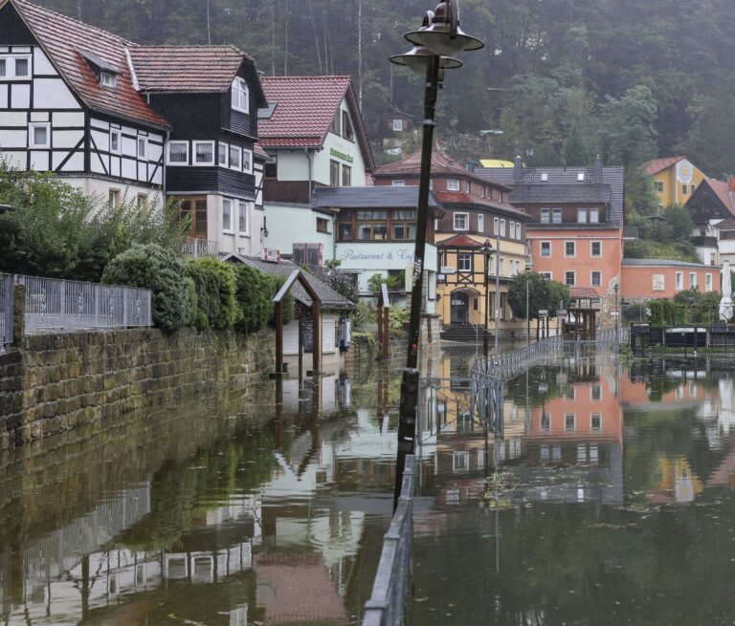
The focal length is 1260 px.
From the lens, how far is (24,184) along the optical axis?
123ft

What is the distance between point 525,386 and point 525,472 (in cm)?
1843

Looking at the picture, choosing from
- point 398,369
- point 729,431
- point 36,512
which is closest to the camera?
point 36,512

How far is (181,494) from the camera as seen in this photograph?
46.7 ft

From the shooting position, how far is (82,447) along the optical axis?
18.5 m

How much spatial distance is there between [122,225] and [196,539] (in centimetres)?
2115

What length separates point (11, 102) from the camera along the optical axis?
41781 mm

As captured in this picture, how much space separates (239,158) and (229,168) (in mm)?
1058

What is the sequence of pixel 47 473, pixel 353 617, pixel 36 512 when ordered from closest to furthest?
pixel 353 617 → pixel 36 512 → pixel 47 473

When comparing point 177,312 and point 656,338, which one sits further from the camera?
point 656,338

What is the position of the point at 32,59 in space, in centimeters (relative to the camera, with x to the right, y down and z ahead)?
(-1116, -844, 4178)

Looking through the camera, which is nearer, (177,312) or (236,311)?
(177,312)

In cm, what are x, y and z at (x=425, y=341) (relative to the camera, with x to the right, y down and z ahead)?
(297, 147, 6450)

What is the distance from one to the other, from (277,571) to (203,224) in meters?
37.6

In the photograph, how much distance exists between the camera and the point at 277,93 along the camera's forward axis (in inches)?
2479

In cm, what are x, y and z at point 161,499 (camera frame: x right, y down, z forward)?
(-228, 206, 1387)

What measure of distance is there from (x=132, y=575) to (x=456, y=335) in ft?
227

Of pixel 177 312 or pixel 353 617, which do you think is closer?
pixel 353 617

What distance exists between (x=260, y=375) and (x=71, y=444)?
17.8 meters

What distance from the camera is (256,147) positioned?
55062 mm

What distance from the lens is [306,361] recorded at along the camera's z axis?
4369 centimetres

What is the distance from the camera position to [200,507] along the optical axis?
1336 cm

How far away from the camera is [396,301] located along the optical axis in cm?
6644
